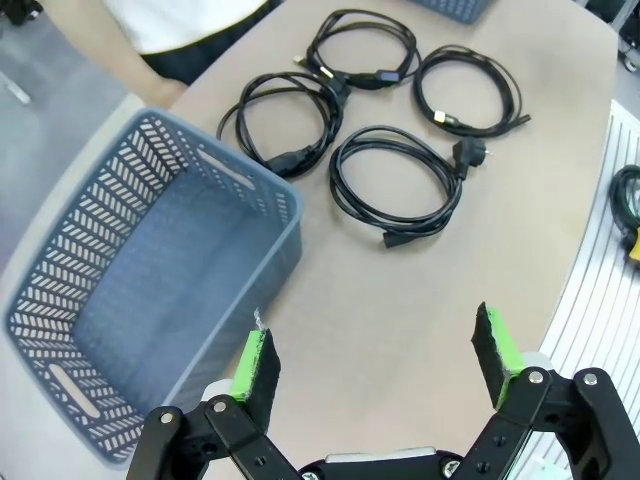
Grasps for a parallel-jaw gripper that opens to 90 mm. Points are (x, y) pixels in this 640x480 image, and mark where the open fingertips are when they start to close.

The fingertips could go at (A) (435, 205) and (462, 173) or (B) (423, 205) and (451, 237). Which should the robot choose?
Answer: B

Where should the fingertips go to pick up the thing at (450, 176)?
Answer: [[430, 183], [466, 197]]

